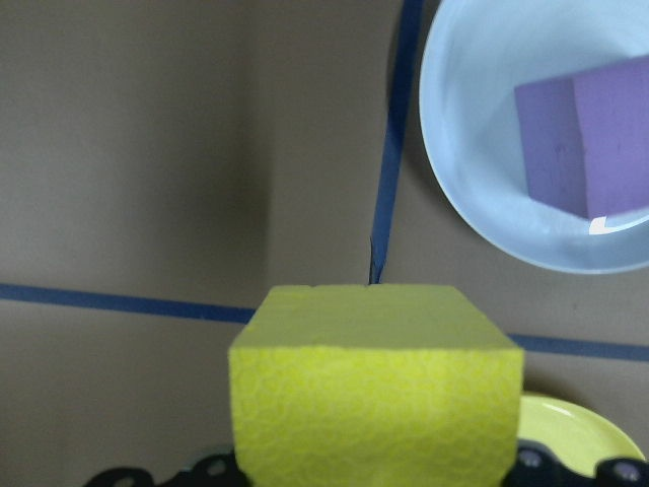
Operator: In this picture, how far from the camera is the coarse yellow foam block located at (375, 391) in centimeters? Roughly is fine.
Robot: It's 11 cm away.
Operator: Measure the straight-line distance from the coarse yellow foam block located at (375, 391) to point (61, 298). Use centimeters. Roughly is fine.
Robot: About 24 cm apart.
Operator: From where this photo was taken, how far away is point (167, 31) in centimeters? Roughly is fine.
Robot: Its depth is about 24 cm.
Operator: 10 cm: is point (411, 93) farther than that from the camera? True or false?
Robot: true
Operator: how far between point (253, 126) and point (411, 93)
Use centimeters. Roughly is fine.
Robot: About 9 cm.
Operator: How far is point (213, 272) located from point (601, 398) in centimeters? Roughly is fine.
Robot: I get 25 cm.
